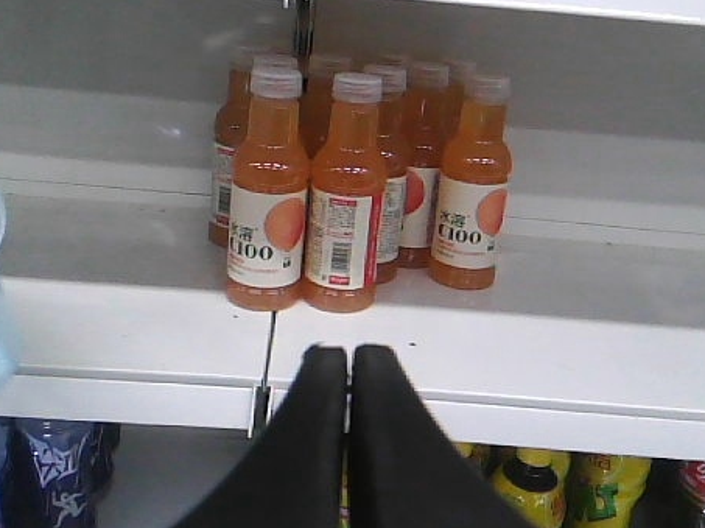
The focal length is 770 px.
camera depth of the spot at pixel (257, 461) (cm): 8
camera depth of the spot at pixel (217, 184) (cm): 74
camera depth of the spot at pixel (98, 256) (cm): 72
camera depth of the spot at pixel (350, 145) (cm): 61
camera depth of the spot at pixel (388, 497) (cm): 8
camera depth of the spot at pixel (95, 164) (cm): 83
